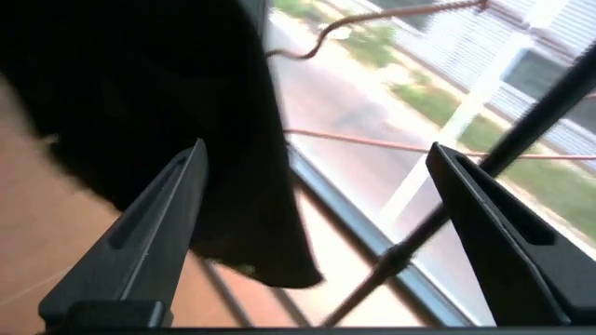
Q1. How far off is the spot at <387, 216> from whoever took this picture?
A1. 126.8 centimeters

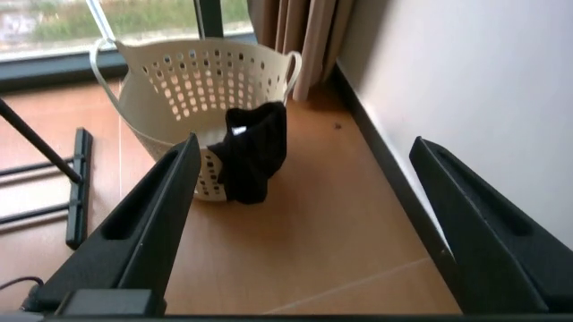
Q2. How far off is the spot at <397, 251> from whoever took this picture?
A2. 82.7 centimeters

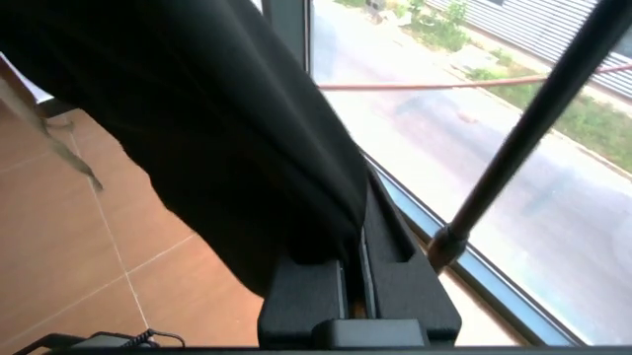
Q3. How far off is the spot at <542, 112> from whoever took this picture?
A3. 34.2 centimeters

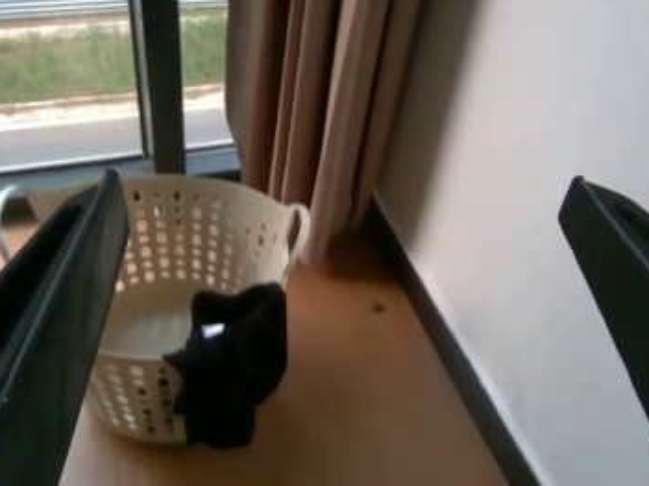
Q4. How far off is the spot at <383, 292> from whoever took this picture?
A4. 136.9 centimeters

